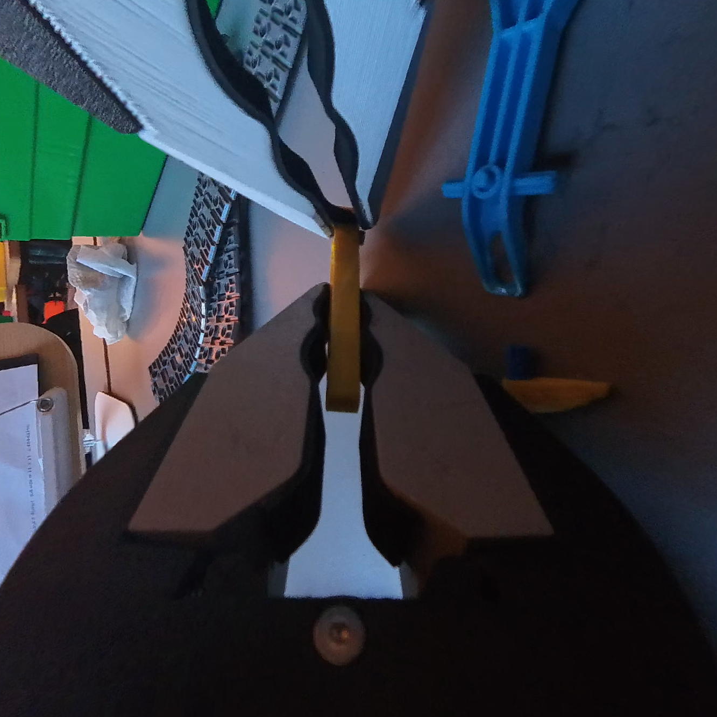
| the spot at (72, 372) depth estimate | 36.1 cm |
| depth at the spot at (398, 239) | 13.8 cm |
| depth at the spot at (236, 31) | 20.6 cm |
| distance camera to the spot at (348, 594) | 17.5 cm |
| camera-to-spot at (233, 317) distance | 21.2 cm |
| depth at the spot at (572, 400) | 9.8 cm |
| camera range to the spot at (328, 225) | 13.0 cm |
